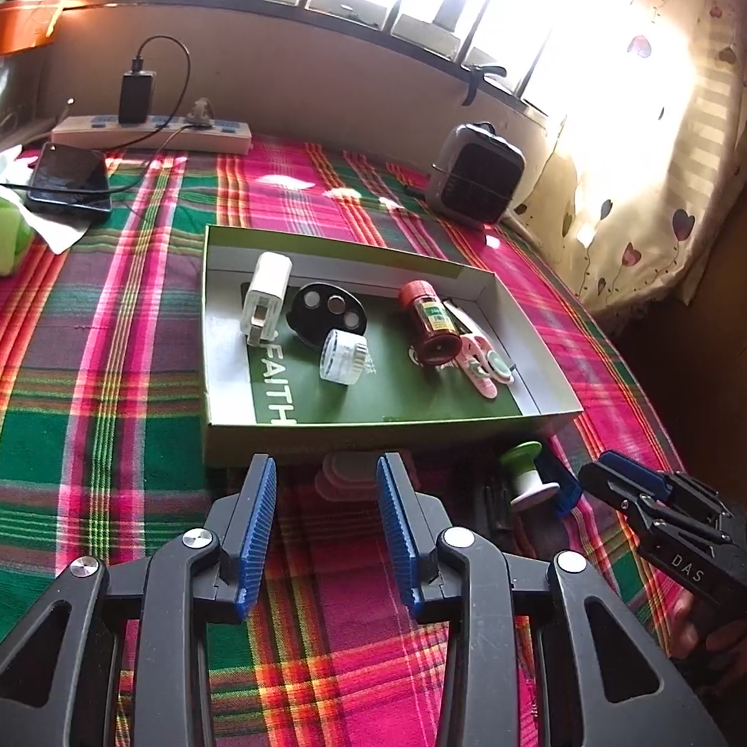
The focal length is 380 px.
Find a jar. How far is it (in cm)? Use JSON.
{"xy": [341, 356], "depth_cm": 19.5}
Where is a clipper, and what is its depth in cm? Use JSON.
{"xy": [481, 359], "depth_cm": 24.4}
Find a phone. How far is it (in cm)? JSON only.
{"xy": [71, 179], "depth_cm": 24.7}
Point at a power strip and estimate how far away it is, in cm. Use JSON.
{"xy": [176, 132], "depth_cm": 36.1}
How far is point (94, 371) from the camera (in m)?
0.172
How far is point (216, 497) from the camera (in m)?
0.154
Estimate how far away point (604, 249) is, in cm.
55.5
